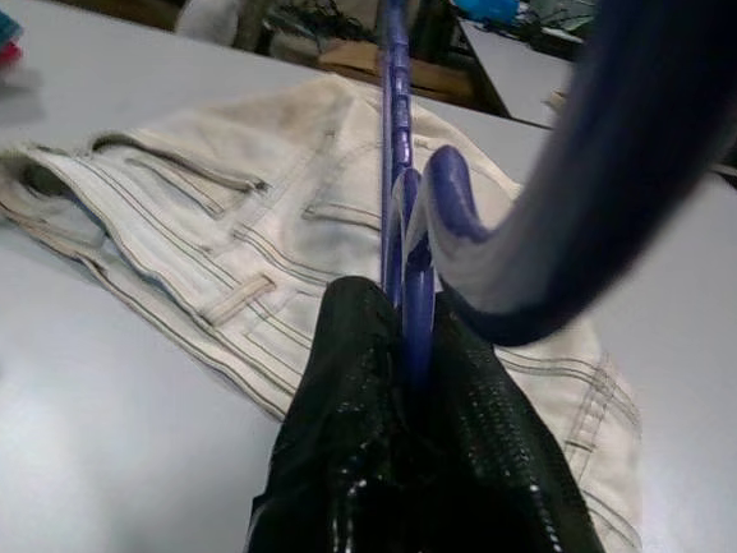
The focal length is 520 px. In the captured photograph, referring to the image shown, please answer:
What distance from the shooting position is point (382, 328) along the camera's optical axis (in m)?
0.072

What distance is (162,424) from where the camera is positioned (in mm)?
222

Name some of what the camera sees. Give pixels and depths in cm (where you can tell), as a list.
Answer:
- jeans (205, 208): 32.0 cm
- purple wire (394, 156)

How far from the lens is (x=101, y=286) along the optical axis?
0.901 feet

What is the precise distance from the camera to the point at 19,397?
21.4cm

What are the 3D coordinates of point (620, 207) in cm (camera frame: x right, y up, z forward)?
(2.3, 0.6, 4.8)

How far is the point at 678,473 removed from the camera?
0.916ft

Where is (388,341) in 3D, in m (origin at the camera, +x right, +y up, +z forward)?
(0.003, -0.009, 0.071)

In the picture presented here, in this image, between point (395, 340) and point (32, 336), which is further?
point (32, 336)

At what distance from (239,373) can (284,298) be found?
55 mm

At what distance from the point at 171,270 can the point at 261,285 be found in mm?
49

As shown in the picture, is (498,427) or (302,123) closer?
(498,427)

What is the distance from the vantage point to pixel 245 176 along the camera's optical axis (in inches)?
13.85

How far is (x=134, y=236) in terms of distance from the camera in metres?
0.283

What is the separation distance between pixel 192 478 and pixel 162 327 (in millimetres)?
86

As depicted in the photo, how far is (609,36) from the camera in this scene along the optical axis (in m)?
0.046

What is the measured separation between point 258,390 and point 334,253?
102mm
